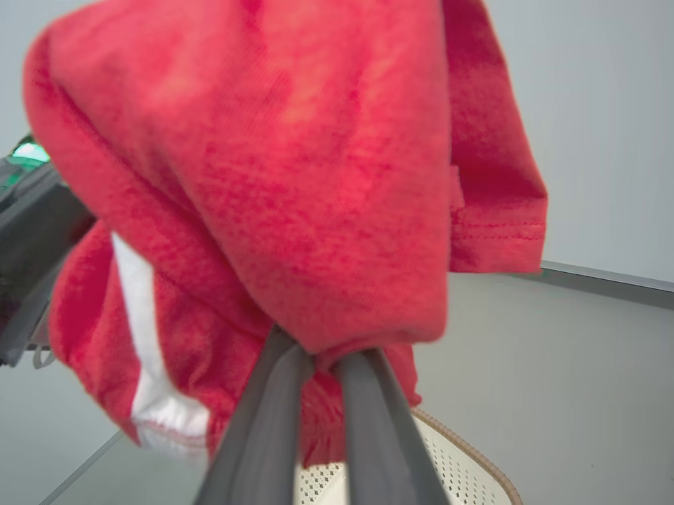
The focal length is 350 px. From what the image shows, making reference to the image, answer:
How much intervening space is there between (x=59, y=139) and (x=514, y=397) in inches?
27.12

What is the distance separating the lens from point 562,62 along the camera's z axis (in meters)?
0.509

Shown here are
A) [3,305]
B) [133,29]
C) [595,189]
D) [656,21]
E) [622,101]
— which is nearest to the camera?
[133,29]

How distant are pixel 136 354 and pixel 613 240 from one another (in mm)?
750

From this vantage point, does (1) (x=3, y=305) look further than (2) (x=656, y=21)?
No

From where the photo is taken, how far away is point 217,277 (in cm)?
8.2

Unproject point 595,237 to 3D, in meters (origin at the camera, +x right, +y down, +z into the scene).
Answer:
(0.452, -0.026, 0.631)

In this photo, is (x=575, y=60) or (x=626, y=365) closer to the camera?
(x=575, y=60)

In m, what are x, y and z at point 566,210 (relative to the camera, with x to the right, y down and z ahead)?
(0.405, -0.074, 0.633)

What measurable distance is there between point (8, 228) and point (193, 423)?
0.286 feet

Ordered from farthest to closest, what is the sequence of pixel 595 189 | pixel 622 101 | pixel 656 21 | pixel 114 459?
pixel 114 459, pixel 595 189, pixel 622 101, pixel 656 21

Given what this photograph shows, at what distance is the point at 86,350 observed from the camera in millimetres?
86

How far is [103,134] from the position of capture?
0.232ft

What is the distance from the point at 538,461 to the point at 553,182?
17.52 inches

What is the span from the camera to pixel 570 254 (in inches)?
26.66

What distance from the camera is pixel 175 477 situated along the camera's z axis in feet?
2.084

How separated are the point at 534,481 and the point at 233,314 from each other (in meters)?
0.592

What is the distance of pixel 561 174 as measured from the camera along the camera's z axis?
0.604 meters

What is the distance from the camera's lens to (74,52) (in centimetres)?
6.6

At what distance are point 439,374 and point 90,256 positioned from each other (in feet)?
2.212

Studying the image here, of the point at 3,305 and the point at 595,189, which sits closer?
the point at 3,305

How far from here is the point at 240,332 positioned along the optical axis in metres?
0.091

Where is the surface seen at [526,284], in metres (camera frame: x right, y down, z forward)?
(0.408, 0.070, 0.775)
